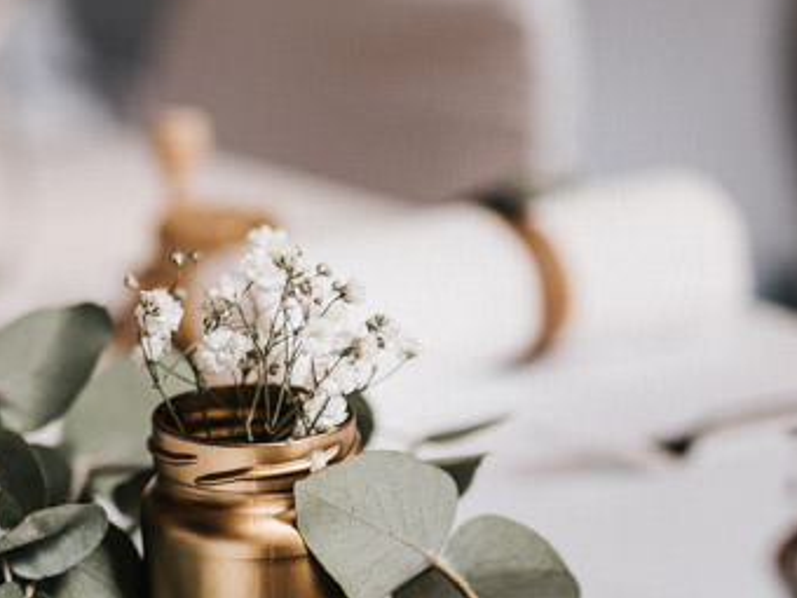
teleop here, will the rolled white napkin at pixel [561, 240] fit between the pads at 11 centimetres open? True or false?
true
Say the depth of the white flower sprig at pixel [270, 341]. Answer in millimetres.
approximately 655 millimetres
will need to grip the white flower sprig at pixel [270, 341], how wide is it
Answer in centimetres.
approximately 6.1 centimetres
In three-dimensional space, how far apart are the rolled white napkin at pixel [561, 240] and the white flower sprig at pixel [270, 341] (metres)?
approximately 0.344 metres
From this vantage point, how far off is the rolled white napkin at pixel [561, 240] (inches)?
approximately 38.8 inches
